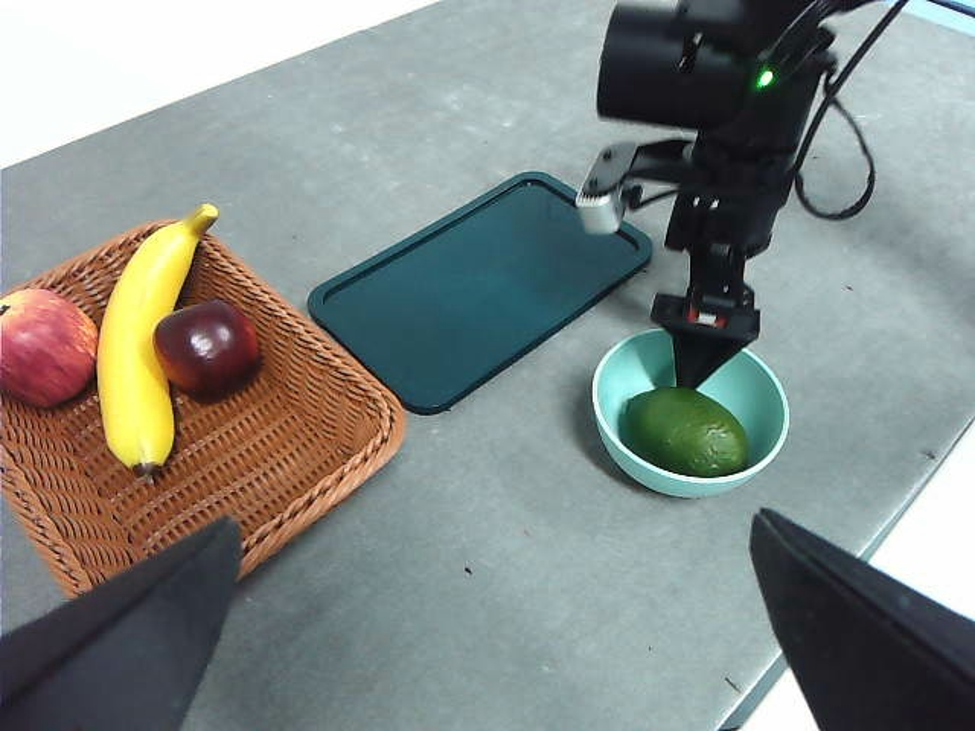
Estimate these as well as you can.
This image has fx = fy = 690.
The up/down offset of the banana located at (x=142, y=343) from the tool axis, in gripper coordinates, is 7.5 cm down.
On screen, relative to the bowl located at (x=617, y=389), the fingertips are lower.
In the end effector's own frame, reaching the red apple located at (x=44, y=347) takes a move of 28.5 cm left, 7.0 cm down and 30.5 cm forward.
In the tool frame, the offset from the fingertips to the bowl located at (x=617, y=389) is 8.0 cm right, 11.0 cm down and 33.5 cm forward.
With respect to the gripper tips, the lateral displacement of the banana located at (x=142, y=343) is 23.5 cm left.
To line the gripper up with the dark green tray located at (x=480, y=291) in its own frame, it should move 1.6 cm left and 6.6 cm down.
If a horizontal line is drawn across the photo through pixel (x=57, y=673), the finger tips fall above it.
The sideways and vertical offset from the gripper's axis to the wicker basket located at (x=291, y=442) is 13.9 cm left and 13.7 cm down.
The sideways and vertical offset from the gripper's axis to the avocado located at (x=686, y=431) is 11.7 cm right and 12.2 cm down.
